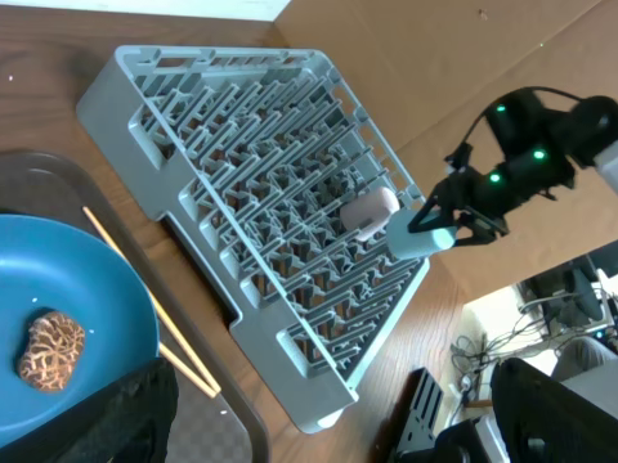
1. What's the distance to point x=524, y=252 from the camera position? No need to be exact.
0.90 m
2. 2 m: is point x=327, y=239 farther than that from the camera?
no
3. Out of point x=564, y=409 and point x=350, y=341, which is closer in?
point x=564, y=409
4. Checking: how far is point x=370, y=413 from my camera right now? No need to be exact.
0.59 m
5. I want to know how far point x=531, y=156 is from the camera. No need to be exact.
0.47 m
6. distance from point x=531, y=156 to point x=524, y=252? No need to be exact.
0.50 m
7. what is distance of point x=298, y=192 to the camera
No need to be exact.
0.69 m
